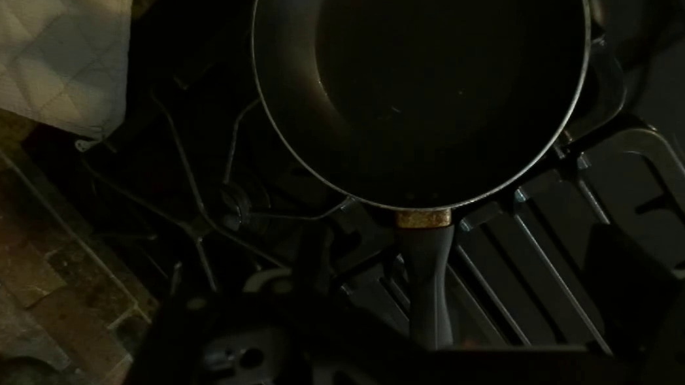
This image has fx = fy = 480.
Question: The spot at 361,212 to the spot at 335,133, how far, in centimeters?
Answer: Around 8.6 centimetres.

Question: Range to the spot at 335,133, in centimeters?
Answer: Roughly 35.3 centimetres.

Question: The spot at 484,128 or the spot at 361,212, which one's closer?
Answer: It looks like the spot at 484,128 is nearer.

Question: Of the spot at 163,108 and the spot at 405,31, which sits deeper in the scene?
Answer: Looks like the spot at 163,108.

